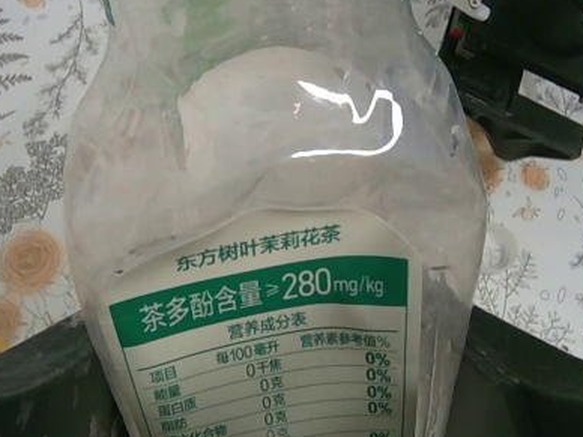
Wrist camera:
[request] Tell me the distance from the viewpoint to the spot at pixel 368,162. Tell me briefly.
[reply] Depth: 0.072 metres.
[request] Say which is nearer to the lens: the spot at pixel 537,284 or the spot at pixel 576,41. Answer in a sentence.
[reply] The spot at pixel 576,41 is nearer the lens.
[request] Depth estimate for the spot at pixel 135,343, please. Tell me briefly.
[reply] About 0.079 metres from the camera.
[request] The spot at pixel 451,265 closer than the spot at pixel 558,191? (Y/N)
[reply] Y
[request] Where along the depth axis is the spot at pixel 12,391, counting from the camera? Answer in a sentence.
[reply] The depth is 0.069 metres.
